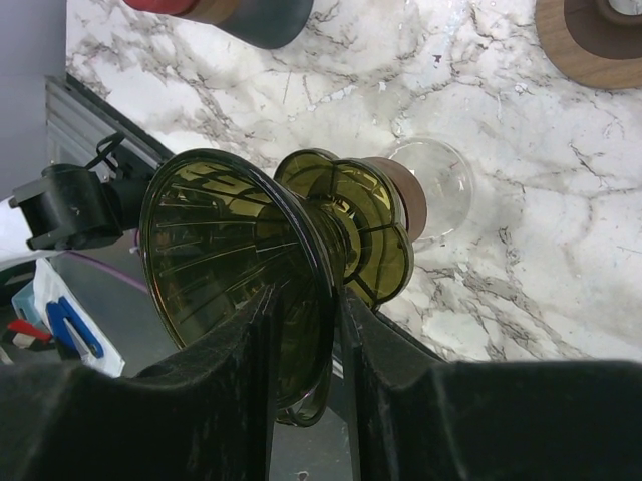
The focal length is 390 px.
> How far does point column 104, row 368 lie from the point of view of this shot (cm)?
75.8
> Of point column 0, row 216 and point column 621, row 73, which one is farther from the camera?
point column 0, row 216
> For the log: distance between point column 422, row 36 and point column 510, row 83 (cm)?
7.2
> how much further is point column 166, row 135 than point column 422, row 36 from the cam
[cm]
19.5
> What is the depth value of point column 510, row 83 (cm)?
26.2
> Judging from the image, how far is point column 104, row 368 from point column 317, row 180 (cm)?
75.3
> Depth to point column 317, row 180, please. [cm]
19.9
